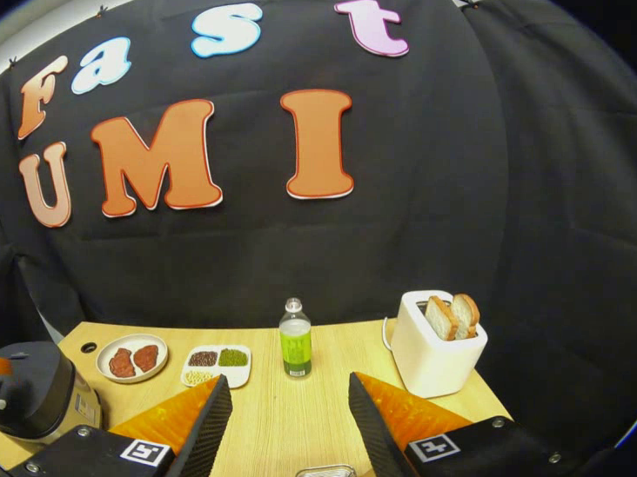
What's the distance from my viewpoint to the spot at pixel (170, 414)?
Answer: Maybe 8.4cm.
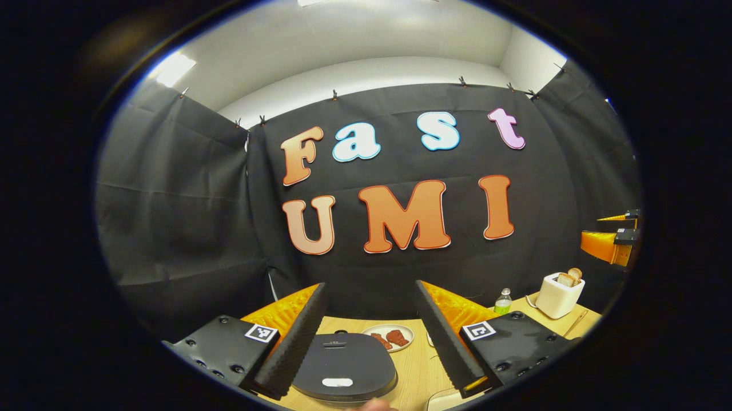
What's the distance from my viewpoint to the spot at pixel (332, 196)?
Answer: Maybe 83.7cm.
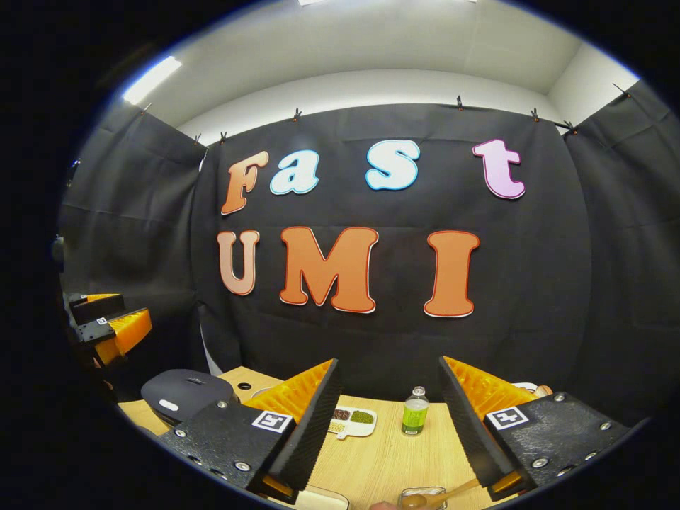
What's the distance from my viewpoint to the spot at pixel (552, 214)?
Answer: Maybe 55.0cm.
